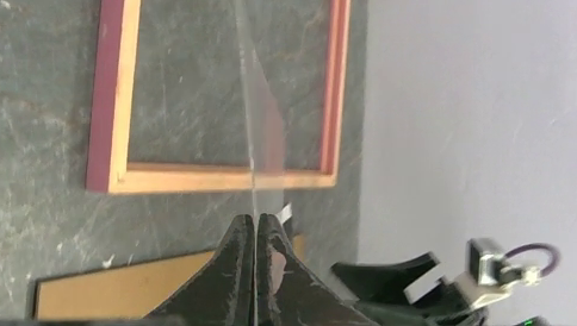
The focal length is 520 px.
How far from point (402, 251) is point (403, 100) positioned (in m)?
0.266

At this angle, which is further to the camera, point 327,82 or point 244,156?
point 327,82

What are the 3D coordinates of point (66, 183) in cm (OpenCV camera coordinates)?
(-13.9, 1.3, 31.4)

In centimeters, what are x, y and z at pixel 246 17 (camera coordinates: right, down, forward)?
(-4.2, -14.3, 50.0)

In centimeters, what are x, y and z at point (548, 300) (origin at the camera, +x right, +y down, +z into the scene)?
(40.8, 21.7, 82.9)

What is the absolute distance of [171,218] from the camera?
414 mm

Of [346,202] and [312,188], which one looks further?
[346,202]

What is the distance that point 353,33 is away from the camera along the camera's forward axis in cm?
81.2

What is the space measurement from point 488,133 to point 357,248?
290 millimetres

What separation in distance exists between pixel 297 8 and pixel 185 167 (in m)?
0.282

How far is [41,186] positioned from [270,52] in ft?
1.034

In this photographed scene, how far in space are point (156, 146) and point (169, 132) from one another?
0.75 inches

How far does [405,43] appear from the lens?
89.1 centimetres

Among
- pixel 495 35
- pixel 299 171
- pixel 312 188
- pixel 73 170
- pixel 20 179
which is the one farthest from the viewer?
pixel 495 35

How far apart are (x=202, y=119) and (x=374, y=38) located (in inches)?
21.61

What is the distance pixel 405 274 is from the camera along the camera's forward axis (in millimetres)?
598

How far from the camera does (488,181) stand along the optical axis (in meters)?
0.854

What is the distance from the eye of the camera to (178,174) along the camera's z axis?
15.16 inches

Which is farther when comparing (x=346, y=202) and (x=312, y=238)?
(x=346, y=202)

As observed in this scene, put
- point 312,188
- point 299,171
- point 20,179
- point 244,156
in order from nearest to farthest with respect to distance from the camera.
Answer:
point 20,179 → point 244,156 → point 299,171 → point 312,188

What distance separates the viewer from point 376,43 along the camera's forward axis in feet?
2.989

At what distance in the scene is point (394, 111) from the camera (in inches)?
35.68

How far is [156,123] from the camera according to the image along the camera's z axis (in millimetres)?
388
